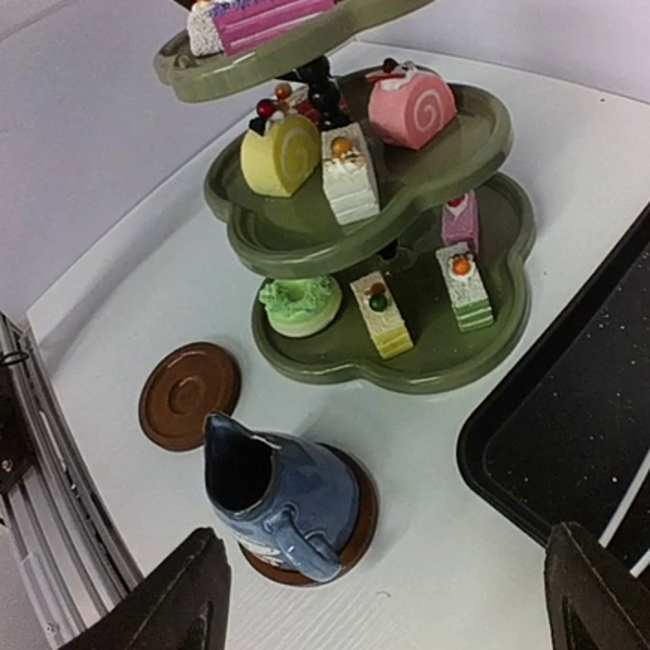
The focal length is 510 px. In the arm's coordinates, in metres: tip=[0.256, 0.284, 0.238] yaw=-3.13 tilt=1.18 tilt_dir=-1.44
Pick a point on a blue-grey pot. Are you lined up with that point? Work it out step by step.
Blue-grey pot: at (279, 489)
Going straight down, the gripper lands at: (493, 619)
Error right in the image ≈ -0.105 m
Error up in the image ≈ 0.072 m
Image right, in the arm's axes = (cos(yaw), sin(yaw)) = (cos(-3.13), sin(-3.13)) = (-1.000, -0.012)
Image up, in the arm's axes = (-sin(yaw), cos(yaw)) = (0.012, -1.000)
Move = error right * image right + error up * image up = -0.105 * (-1.000, -0.012) + 0.072 * (0.012, -1.000) = (0.106, -0.071) m
Target = tip + move = (0.256, 0.284) + (0.106, -0.071) = (0.362, 0.213) m
Distance to move = sqrt(0.106^2 + (-0.071)^2) = 0.128 m
Lined up (within 0.02 m)? 0.128 >= 0.02, so no
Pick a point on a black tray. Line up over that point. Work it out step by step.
Black tray: at (552, 447)
Going straight down, the gripper lands at: (493, 619)
Error right in the image ≈ 0.052 m
Error up in the image ≈ 0.111 m
Image right, in the arm's axes = (cos(yaw), sin(yaw)) = (cos(-3.13), sin(-3.13)) = (-1.000, -0.012)
Image up, in the arm's axes = (-sin(yaw), cos(yaw)) = (0.012, -1.000)
Move = error right * image right + error up * image up = 0.052 * (-1.000, -0.012) + 0.111 * (0.012, -1.000) = (-0.051, -0.112) m
Target = tip + move = (0.256, 0.284) + (-0.051, -0.112) = (0.205, 0.172) m
Distance to move = sqrt((-0.051)^2 + (-0.112)^2) = 0.123 m
Lined up before the move (within 0.02 m)? 0.123 >= 0.02, so no
